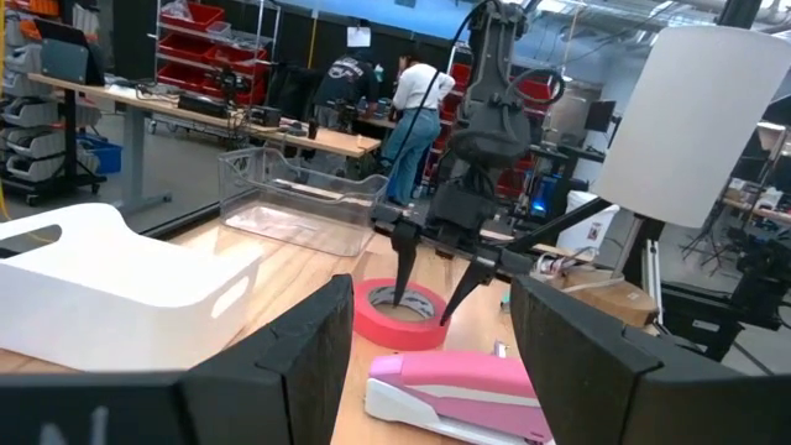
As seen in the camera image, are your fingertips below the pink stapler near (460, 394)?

no

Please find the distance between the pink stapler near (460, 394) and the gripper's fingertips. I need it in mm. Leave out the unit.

231

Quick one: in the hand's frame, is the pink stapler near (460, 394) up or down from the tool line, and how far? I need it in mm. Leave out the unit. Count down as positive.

173

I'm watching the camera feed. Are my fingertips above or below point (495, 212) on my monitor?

below

